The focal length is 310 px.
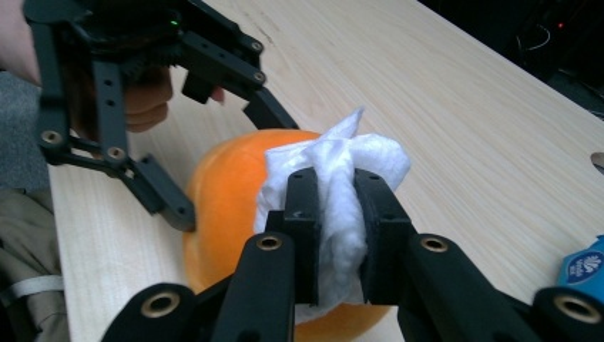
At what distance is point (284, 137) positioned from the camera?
0.462 feet

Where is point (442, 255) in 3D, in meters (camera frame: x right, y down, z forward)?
(0.029, 0.017, 0.063)

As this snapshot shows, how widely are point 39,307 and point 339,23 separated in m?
0.492

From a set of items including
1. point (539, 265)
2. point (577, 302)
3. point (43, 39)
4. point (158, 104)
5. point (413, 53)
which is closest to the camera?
point (577, 302)

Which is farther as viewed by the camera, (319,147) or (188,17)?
(188,17)

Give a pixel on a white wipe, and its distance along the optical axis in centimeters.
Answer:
[335,187], 9.2 centimeters

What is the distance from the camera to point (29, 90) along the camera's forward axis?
1231 millimetres

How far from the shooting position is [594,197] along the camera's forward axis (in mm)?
311

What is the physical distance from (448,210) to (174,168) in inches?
9.53

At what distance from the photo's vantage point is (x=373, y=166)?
0.386 feet

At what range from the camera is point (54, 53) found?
13.0 cm

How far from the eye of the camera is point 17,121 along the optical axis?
3.695 ft

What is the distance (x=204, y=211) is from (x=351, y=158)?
0.189ft

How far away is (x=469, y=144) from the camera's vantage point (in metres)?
0.336

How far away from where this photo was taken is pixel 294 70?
38.0 cm

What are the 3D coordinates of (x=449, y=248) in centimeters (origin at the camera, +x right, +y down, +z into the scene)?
(3.1, 1.7, 6.6)

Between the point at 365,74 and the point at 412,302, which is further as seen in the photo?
the point at 365,74

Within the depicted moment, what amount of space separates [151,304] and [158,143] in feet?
0.825
